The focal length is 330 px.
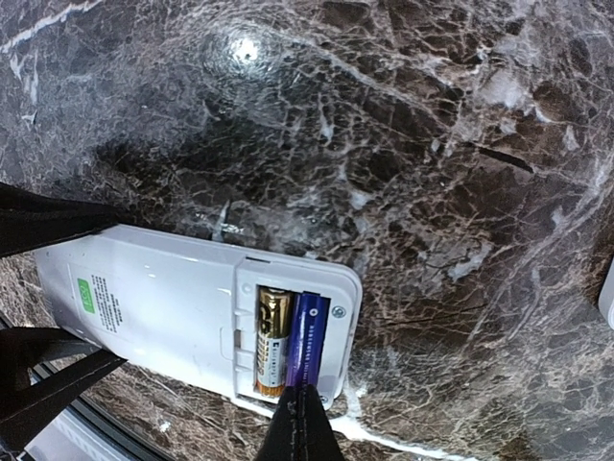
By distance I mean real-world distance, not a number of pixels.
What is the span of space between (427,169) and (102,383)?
211mm

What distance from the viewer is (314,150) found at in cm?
9.0

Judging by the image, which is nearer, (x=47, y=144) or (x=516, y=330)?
(x=516, y=330)

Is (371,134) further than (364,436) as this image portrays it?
No

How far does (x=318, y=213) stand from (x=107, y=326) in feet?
0.30

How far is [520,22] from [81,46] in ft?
0.51

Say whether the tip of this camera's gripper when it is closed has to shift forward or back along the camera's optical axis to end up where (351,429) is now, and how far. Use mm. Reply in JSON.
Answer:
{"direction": "forward", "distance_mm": 24}

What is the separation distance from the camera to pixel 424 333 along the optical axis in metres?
0.10

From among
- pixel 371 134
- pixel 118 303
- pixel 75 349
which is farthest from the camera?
pixel 75 349

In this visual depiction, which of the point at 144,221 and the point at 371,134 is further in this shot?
the point at 144,221

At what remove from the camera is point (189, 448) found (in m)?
0.16

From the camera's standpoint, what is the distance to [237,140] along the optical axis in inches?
3.75

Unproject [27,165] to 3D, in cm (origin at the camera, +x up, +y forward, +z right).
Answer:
(3.5, 13.1, -14.3)

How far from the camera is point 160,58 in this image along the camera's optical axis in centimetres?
9.4

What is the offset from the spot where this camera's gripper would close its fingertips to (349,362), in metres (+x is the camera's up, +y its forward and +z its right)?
(0.006, 0.014, 0.018)

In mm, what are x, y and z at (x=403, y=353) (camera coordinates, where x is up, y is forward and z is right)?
(-41, 101, 35)

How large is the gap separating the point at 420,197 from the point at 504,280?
0.04 meters

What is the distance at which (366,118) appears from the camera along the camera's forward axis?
0.08 metres

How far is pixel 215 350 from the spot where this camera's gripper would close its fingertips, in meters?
0.03

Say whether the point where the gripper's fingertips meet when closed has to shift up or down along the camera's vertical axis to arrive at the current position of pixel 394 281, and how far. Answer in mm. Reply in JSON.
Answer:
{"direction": "up", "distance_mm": 37}

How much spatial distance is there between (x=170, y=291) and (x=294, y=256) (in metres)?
0.04

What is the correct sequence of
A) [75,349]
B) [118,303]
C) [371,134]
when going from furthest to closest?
[75,349]
[118,303]
[371,134]

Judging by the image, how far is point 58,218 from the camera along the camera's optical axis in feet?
0.29

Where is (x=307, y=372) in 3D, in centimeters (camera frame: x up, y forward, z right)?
(-4.3, 9.4, 0.3)

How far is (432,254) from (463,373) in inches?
1.85

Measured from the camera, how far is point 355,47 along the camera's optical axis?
78mm

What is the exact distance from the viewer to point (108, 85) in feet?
0.34
